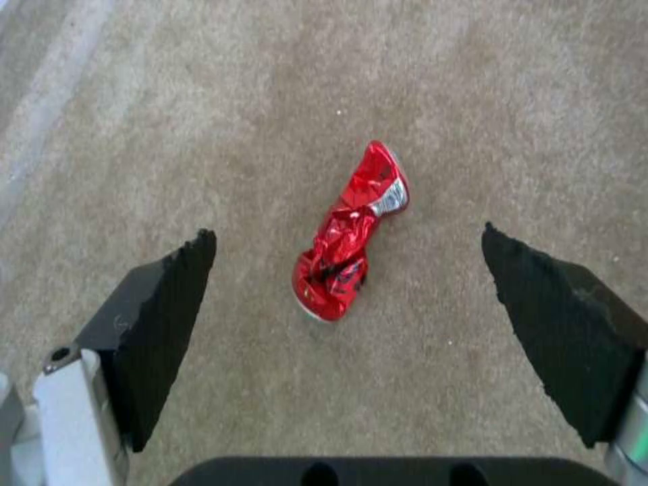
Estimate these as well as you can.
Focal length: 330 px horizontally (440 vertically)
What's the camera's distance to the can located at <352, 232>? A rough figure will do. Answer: 28 cm
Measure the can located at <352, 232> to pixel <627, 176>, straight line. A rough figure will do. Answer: 23 cm
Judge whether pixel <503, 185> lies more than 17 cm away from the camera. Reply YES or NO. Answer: YES
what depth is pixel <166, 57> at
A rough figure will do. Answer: 47 cm
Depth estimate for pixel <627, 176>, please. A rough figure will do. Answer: 27 cm
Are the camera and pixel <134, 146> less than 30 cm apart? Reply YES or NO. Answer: NO
